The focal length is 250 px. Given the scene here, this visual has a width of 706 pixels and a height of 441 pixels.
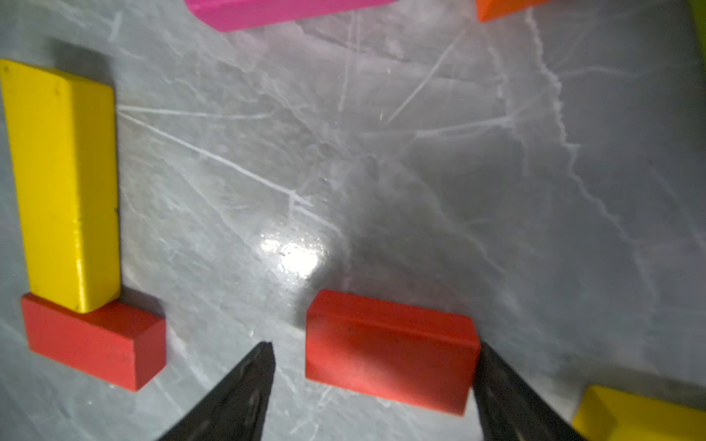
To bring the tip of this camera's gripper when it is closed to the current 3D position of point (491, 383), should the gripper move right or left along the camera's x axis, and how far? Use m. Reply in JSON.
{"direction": "right", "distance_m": 0.042}

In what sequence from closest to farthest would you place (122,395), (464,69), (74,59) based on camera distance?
(464,69), (74,59), (122,395)

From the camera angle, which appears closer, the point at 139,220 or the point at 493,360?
the point at 493,360

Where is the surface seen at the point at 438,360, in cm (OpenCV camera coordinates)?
(2.7, 4.6, 8.4)

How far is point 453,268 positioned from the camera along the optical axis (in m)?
0.09

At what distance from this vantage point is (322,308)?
9.1 cm

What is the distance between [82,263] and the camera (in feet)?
0.34

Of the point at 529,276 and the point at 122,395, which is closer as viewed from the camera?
the point at 529,276

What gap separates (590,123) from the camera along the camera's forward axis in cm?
7.4

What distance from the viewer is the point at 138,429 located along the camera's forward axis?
14.4 cm

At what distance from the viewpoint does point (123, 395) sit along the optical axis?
14.0 centimetres

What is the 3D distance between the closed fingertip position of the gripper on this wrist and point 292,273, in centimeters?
4.2

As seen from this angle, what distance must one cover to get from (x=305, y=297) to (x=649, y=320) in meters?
0.12

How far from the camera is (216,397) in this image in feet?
0.24

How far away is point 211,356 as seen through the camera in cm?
12.2

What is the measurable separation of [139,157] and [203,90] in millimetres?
42

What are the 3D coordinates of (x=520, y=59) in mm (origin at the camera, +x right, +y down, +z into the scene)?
(47, -43, 73)

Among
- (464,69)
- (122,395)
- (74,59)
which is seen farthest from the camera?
(122,395)

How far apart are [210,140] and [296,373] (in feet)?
0.34

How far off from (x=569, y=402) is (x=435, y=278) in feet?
0.23

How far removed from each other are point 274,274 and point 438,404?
3.05 inches

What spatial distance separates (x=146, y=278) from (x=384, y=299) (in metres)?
0.11

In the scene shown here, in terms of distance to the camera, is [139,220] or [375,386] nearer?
[375,386]

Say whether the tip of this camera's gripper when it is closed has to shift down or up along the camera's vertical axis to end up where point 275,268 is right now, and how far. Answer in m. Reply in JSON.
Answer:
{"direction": "up", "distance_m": 0.030}

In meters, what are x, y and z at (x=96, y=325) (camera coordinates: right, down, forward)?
(-0.117, 0.045, 0.110)

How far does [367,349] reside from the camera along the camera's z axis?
8.8 cm

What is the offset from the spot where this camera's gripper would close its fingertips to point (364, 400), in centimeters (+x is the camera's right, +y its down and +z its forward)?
(0.1, 2.7, 1.7)
